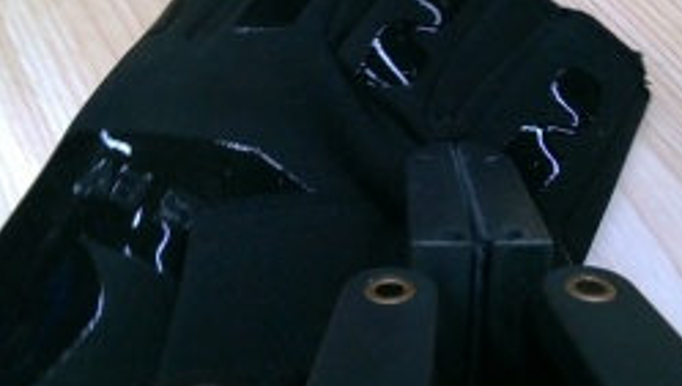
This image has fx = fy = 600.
Q: Tell me which of the surface at column 456, row 242 and the glove at column 278, row 80 is more distant from the lens.
A: glove at column 278, row 80
Q: Tell me which of the surface at column 568, row 105 and the surface at column 477, row 280 is more distant from the lens.
A: surface at column 568, row 105
Q: Tell me which of the surface at column 458, row 305 and the surface at column 669, row 297 is more distant from the lens.
A: surface at column 669, row 297
Q: Determine whether the surface at column 91, row 105 is located at a distance greater than 300 millimetres from the camera.
A: Nope.
Q: What is the depth value of the surface at column 143, row 321, in millimeters?
A: 94
